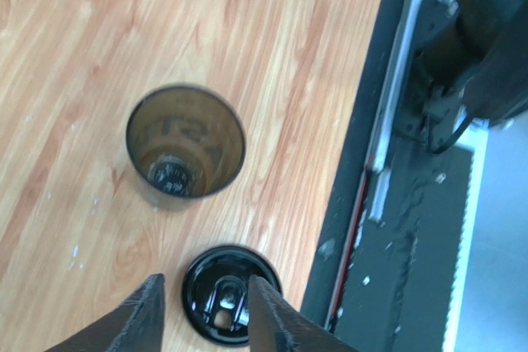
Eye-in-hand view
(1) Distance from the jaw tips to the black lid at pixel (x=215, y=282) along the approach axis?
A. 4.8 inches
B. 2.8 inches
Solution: A
